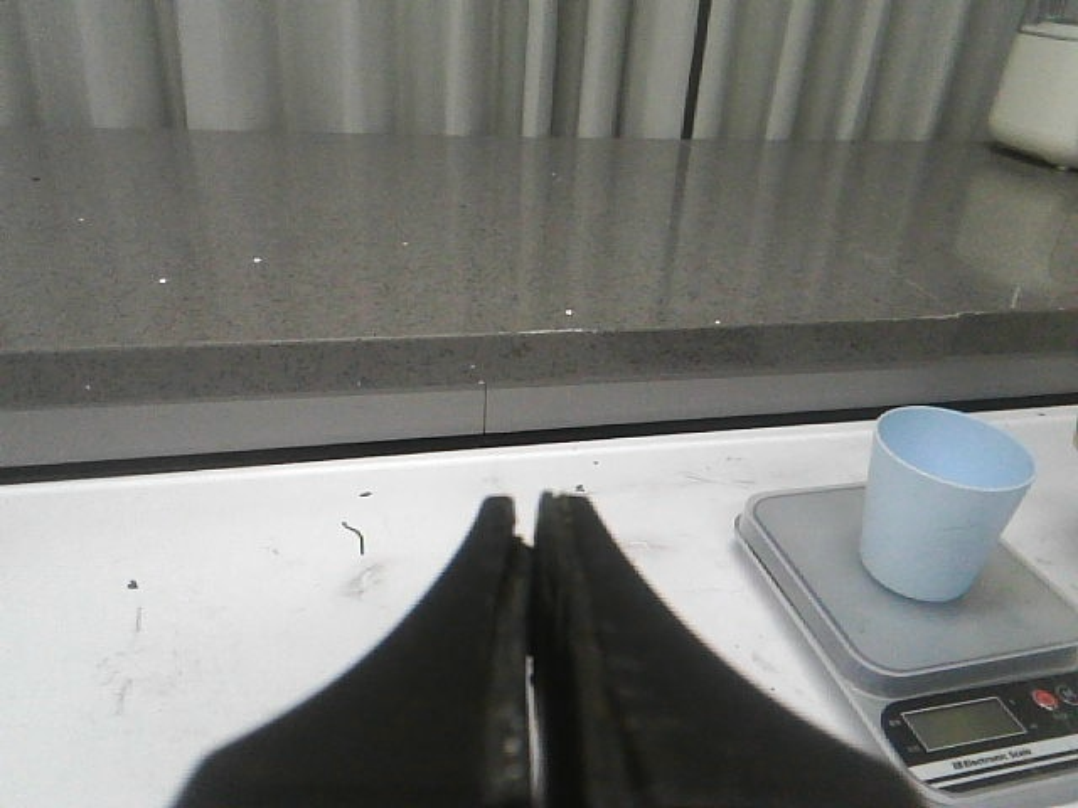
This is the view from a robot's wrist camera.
Of two statements, 'the cup is left of the centre' and 'the cup is right of the centre', which is false, the first or the second?
the first
Does hugging the right side of the frame give more or less clearance from the scale at x=964, y=685 than hugging the left side?
less
